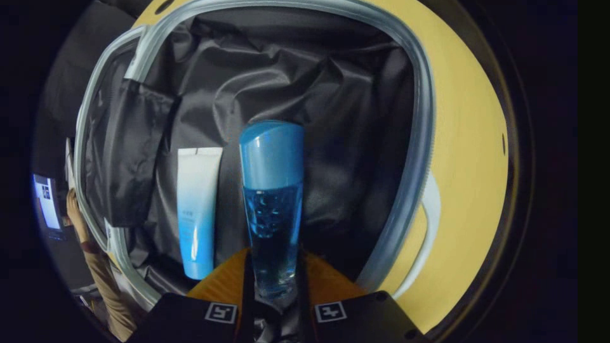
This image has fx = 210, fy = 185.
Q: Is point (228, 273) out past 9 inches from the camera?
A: nope
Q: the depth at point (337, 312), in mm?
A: It's about 60 millimetres away.
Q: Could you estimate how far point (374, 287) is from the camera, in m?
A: Point (374, 287) sits about 0.093 metres away.
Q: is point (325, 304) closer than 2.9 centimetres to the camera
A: nope
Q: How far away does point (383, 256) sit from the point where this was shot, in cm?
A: I'd say 9.5 centimetres.
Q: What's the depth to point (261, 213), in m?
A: The depth is 0.100 metres.
